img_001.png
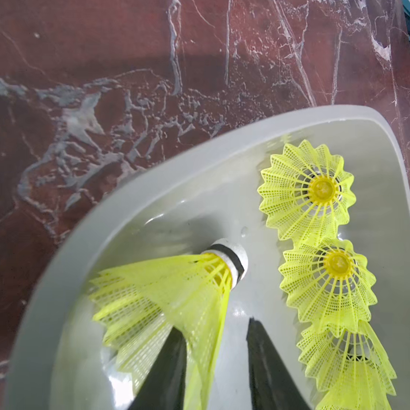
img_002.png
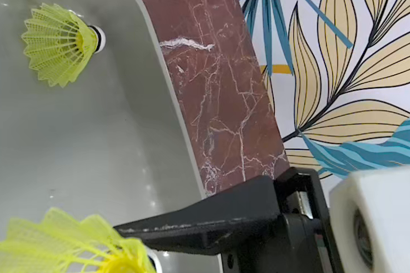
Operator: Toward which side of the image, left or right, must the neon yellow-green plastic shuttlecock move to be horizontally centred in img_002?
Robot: Right.
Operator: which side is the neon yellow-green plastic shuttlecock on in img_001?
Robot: Right.
